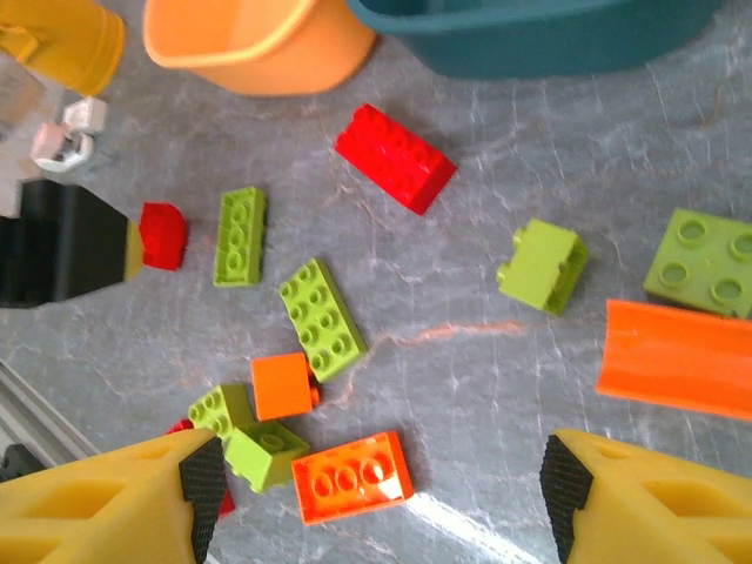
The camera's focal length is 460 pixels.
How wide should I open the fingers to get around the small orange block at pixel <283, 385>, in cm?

3.1

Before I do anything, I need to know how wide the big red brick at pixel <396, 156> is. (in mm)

31

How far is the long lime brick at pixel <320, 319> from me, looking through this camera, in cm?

25.2

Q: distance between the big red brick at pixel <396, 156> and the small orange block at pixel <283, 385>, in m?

0.135

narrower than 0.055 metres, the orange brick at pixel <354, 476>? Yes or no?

yes

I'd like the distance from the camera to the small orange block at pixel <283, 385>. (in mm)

247

